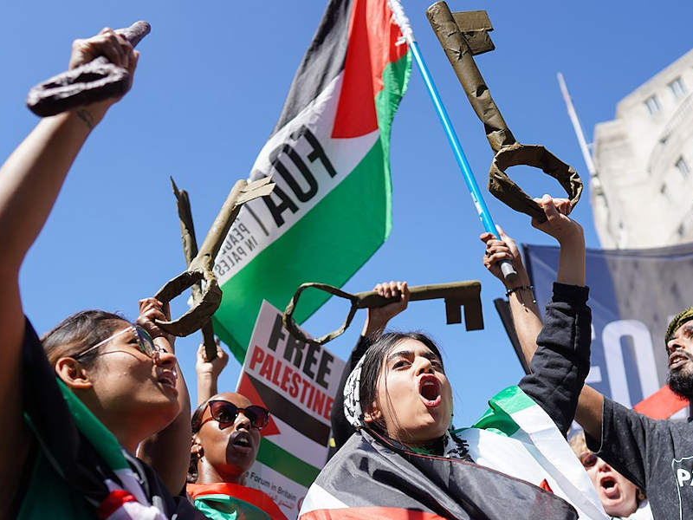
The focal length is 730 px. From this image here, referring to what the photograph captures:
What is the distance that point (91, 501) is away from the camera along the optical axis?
4.46 ft

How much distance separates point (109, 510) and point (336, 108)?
435 cm

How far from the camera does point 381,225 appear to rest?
4.88 m

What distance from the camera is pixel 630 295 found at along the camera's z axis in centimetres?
676

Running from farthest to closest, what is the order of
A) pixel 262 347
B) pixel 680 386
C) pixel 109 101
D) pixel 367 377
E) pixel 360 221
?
pixel 360 221, pixel 262 347, pixel 680 386, pixel 367 377, pixel 109 101

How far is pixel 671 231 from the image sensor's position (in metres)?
37.1

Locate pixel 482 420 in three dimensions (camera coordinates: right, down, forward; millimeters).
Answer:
(432, 512, 2299)

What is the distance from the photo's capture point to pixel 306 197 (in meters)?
5.07

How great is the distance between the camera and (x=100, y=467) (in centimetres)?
139

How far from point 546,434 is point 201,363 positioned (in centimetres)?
219

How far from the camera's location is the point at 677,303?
21.8 feet

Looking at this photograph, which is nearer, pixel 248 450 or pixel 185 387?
pixel 185 387

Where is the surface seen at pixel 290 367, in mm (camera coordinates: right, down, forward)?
(-335, 650, 4399)

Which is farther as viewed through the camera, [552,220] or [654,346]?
[654,346]

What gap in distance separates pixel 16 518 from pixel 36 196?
0.58m

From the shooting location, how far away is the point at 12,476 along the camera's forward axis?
131 cm

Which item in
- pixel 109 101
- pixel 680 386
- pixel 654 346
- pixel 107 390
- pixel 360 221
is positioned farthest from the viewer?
pixel 654 346

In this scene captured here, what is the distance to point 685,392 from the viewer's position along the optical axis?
9.48 feet

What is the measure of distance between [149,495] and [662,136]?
41.5m

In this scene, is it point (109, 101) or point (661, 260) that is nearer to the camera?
point (109, 101)

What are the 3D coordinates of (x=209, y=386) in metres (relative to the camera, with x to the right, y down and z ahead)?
(-0.70, 0.65, 3.75)

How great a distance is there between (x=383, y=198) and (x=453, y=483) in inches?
128

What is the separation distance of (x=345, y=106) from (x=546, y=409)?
357 cm
